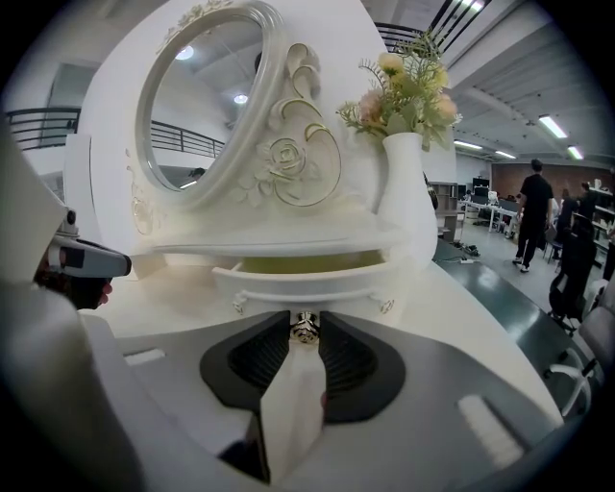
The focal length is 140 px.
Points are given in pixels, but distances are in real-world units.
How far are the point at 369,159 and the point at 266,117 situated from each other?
18.3 centimetres

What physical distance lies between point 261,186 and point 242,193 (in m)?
0.04

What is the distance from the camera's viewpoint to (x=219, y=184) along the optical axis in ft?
0.78

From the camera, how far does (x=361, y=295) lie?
104 millimetres

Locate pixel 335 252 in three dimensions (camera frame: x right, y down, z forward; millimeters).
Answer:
(25, 9, 117)

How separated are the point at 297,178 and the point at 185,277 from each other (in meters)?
0.31

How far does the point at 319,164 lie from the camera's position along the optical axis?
0.21 m

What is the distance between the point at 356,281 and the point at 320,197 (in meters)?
0.16

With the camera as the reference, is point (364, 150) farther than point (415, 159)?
Yes

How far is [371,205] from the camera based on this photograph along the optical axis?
9.02 inches

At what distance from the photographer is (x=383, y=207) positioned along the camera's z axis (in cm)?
19.7

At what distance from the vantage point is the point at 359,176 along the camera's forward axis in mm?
217

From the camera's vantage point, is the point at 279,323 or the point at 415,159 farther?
the point at 415,159

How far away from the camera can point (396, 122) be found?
0.14m

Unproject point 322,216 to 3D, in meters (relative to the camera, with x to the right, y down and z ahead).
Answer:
(0.028, -0.040, 0.229)

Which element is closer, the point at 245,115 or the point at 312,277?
the point at 312,277

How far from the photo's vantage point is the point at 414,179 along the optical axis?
0.16 meters

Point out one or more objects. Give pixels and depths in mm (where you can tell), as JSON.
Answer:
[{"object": "drawer", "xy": [307, 281], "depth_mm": 102}, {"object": "oval mirror", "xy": [208, 106]}, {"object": "small metal knob", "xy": [306, 329], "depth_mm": 100}]
